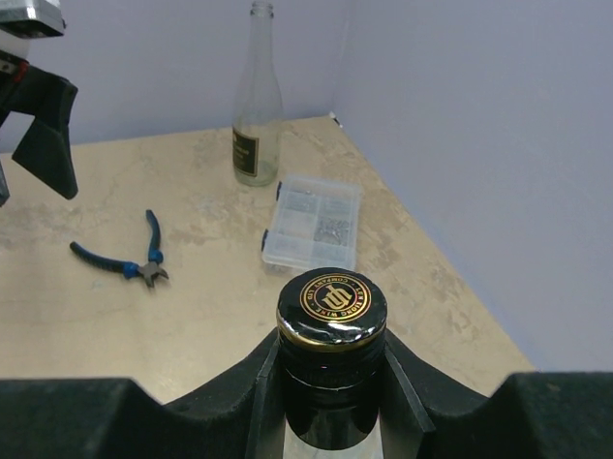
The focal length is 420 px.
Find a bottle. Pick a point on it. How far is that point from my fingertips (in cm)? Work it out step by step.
Where the fingertips would meet: pixel (333, 335), depth ~ 14.6 cm
Bottle: pixel (259, 107), depth ~ 66.2 cm
Ahead = object depth - fingertip depth = 66.2 - 14.6 = 51.6 cm
Right of the fingertips ~ -12.5 cm
Down from the fingertips ~ -23.1 cm
Total distance = sqrt(ahead**2 + right**2 + down**2) = sqrt(51.6**2 + (-12.5)**2 + (-23.1)**2) = 57.9 cm
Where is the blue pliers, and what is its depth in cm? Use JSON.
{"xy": [134, 270], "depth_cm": 57.8}
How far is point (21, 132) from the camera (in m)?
0.73
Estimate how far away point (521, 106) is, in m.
0.55
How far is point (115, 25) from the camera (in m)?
0.69
